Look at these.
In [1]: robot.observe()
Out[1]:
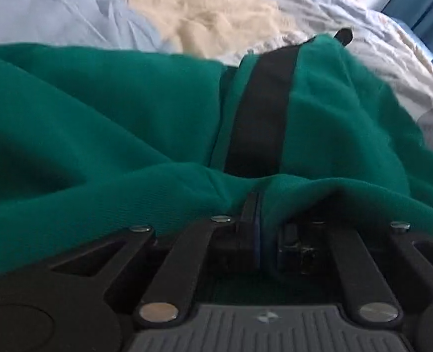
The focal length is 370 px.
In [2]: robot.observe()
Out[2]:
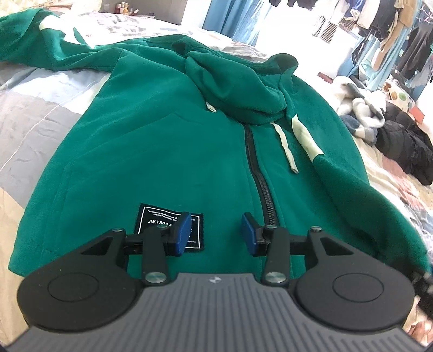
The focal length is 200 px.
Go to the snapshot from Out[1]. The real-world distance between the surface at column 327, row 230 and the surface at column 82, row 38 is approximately 26.5 centimetres.
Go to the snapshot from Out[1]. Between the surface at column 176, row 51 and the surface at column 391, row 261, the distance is 30.8 centimetres.
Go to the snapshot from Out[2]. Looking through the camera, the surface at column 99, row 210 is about 14.7 centimetres away.
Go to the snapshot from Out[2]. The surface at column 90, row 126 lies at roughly 21.0 centimetres from the camera.
